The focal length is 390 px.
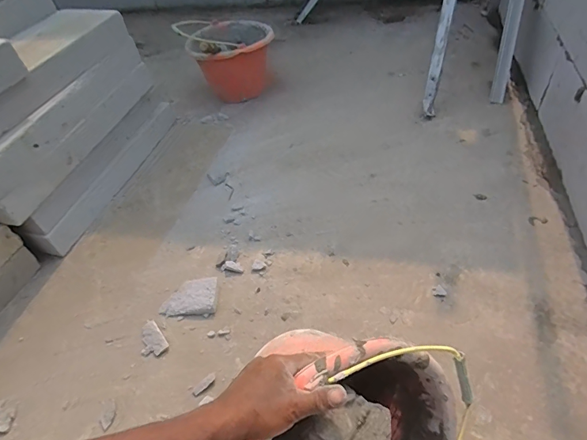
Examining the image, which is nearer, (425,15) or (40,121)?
(40,121)

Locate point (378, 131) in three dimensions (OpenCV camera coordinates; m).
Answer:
(0.255, -0.268, 1.182)

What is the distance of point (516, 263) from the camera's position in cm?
83.1

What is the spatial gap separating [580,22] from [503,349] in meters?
0.80

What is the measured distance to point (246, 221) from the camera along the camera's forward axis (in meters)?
1.01

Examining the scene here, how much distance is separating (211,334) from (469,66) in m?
1.27

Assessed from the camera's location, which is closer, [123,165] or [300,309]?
[300,309]

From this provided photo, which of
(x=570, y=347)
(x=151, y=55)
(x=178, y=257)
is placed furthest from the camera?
(x=151, y=55)

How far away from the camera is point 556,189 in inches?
37.66

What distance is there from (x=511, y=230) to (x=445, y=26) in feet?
2.11

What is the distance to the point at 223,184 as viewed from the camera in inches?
43.94

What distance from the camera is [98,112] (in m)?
1.05

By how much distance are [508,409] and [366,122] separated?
0.85 meters

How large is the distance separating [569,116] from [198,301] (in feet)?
3.21

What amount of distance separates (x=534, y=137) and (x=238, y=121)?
903 mm

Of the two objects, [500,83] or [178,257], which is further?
[500,83]

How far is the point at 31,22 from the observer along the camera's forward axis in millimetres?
1086

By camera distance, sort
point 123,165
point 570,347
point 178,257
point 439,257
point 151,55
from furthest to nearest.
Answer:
1. point 151,55
2. point 123,165
3. point 178,257
4. point 439,257
5. point 570,347

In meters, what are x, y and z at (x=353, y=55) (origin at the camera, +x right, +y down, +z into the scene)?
(0.247, -0.673, 1.605)

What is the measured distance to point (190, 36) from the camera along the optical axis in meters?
1.35

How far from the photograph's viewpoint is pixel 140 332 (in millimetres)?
821

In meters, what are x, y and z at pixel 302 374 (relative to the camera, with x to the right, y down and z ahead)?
(0.010, 0.165, 0.420)

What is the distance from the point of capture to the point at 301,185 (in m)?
1.07
